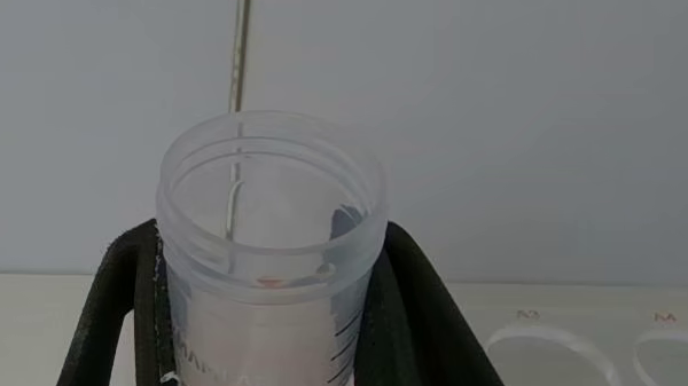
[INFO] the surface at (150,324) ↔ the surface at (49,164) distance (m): 0.18
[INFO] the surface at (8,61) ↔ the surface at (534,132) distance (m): 0.19
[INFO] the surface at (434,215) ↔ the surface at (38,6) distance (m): 0.16
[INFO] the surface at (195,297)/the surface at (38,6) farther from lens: surface at (38,6)
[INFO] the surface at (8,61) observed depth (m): 0.24
